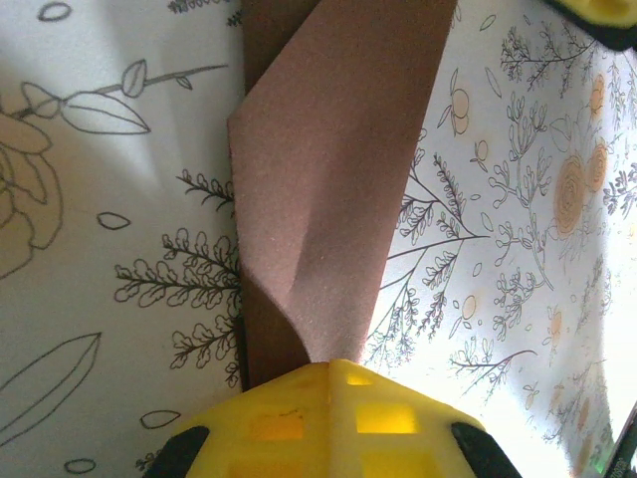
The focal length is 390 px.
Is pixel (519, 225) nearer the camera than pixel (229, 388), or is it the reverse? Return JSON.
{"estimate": "pixel (229, 388)"}
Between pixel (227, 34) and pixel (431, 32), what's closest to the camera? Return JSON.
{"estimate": "pixel (227, 34)"}
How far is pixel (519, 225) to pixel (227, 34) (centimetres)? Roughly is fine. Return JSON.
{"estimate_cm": 13}
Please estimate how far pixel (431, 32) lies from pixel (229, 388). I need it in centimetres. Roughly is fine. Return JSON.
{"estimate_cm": 10}
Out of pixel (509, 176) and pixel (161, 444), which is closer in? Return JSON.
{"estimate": "pixel (161, 444)"}
